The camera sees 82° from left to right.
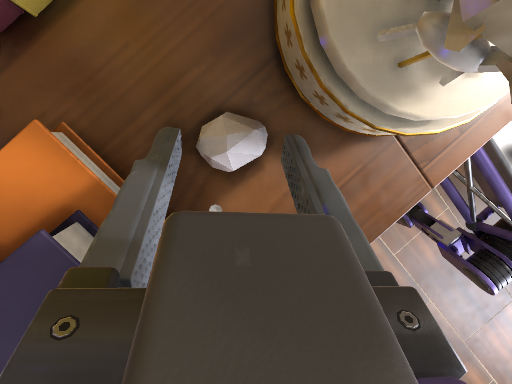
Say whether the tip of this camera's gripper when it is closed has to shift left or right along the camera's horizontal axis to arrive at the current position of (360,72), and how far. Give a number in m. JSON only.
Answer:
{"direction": "right", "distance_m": 0.058}

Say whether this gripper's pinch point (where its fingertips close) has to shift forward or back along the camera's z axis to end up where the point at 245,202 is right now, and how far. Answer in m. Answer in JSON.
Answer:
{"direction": "forward", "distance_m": 0.024}

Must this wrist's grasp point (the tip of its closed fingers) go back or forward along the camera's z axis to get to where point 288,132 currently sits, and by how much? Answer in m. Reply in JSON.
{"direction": "forward", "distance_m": 0.020}

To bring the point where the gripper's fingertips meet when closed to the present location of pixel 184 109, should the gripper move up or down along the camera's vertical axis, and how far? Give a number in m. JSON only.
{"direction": "up", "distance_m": 0.022}

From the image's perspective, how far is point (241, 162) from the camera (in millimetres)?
174

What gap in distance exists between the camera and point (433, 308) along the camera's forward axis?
132.2cm

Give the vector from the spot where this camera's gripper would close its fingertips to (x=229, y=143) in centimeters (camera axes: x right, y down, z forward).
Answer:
(-0.2, 0.0, -0.2)

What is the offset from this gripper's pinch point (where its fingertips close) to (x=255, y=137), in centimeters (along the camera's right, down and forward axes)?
(1.3, -0.5, 0.3)

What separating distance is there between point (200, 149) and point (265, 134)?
39mm

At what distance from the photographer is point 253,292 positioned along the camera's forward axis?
0.124 ft

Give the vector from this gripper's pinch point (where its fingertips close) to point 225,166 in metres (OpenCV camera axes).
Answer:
(-0.005, 0.012, 0.006)

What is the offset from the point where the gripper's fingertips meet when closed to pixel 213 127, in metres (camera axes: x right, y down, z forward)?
(-0.011, -0.010, 0.000)

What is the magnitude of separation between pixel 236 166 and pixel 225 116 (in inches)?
1.15

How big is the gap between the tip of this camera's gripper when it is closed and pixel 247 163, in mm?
23

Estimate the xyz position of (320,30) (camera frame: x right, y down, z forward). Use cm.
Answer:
(2.8, -7.0, 12.7)

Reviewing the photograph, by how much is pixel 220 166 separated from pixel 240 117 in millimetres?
31

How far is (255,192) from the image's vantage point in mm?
190

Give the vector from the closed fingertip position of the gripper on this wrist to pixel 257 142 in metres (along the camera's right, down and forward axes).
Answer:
(0.014, -0.002, 0.006)

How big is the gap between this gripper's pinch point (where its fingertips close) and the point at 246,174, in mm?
27

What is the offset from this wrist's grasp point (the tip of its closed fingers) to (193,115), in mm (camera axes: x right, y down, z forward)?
(-24, -19, 10)
